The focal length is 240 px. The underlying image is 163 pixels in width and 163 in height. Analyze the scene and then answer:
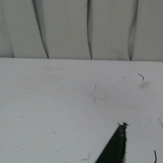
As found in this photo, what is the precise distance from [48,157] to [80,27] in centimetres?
34.9

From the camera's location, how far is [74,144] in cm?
43.5

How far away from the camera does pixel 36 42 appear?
67.9cm

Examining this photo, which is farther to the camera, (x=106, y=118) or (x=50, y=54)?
(x=50, y=54)

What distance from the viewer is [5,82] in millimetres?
622

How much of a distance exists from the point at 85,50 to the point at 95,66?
5.5 centimetres

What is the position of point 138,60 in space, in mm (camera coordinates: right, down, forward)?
(165, -62, 682)

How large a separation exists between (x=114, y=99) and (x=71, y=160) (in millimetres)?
186

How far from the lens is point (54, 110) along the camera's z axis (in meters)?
0.524

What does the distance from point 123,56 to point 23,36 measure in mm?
279

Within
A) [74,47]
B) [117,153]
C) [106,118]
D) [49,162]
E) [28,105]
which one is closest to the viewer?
[117,153]

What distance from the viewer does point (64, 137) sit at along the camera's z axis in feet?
1.488

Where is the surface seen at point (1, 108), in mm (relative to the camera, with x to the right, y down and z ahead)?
(-167, 57, 542)

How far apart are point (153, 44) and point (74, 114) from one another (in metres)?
0.300

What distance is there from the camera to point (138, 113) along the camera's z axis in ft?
1.622

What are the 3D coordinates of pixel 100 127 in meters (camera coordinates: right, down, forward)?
(0.037, 0.089, 0.468)

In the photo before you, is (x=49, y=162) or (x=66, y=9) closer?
(x=49, y=162)

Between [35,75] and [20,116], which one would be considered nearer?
[20,116]

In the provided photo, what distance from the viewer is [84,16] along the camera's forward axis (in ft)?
1.998

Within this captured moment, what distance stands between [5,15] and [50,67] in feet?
0.560

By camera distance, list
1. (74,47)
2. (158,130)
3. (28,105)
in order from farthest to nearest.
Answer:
(74,47), (28,105), (158,130)

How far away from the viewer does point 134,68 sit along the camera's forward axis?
64.9cm

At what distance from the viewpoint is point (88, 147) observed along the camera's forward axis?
427mm
